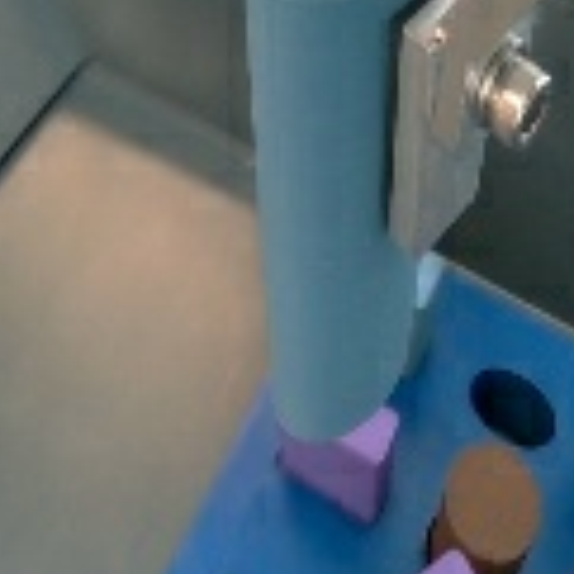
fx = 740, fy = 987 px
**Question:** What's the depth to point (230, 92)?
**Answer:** ~20.2 in.

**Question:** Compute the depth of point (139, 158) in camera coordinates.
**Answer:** ~20.8 in.

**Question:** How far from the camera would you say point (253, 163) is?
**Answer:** ~20.6 in.

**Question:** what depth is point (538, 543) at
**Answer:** ~13.6 in.

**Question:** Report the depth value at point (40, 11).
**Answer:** ~21.6 in.

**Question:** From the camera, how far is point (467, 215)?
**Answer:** ~18.1 in.

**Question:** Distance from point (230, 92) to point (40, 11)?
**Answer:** ~6.1 in.

